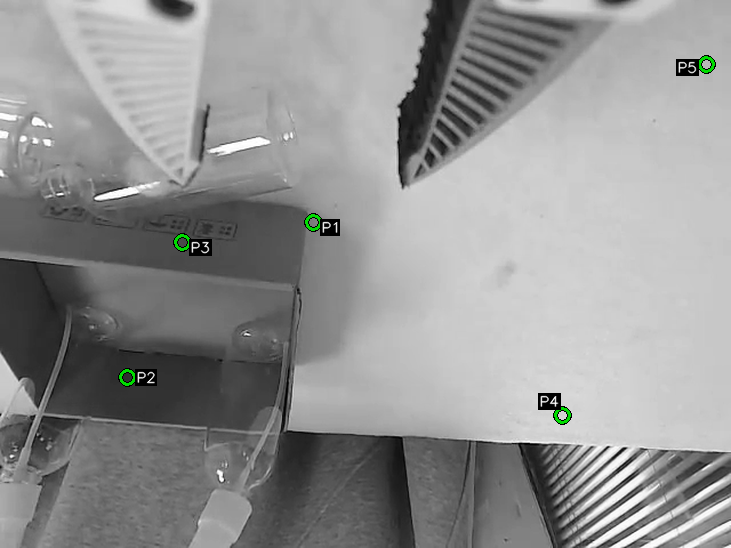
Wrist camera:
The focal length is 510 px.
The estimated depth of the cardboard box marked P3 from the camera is 0.25 meters.
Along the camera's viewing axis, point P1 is 0.30 meters out.
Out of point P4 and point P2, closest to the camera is point P2.
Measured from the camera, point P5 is 0.24 meters away.
